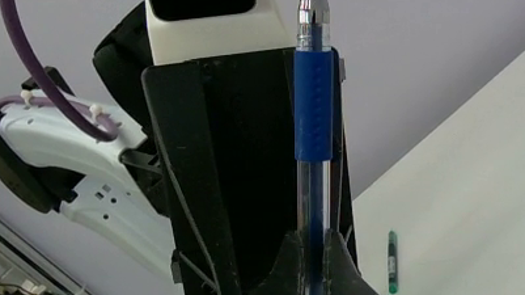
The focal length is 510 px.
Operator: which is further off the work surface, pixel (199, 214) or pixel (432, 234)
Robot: It's pixel (199, 214).
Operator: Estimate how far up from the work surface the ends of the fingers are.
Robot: The drop is 12.8 in.
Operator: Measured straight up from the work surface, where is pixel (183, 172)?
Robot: It's 14.0 in up.
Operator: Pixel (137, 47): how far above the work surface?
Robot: It's 15.6 in up.
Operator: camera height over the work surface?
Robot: The camera is at 15.6 in.
